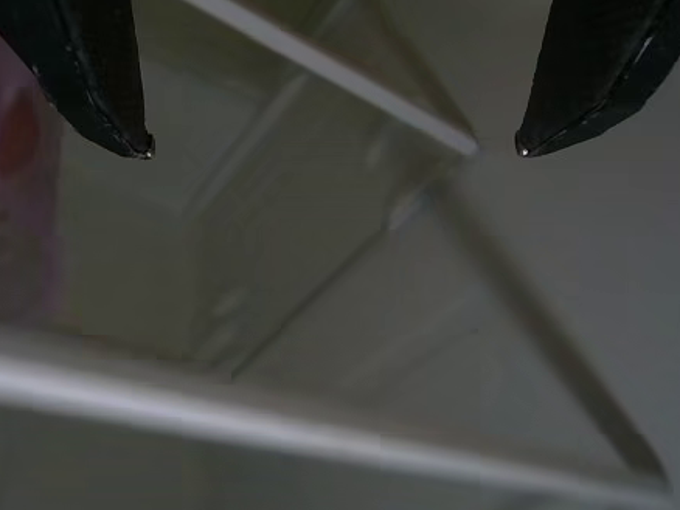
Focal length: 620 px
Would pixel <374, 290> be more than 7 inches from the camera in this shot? Yes
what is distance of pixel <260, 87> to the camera 20.3 inches
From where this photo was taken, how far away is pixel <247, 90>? 20.3 inches
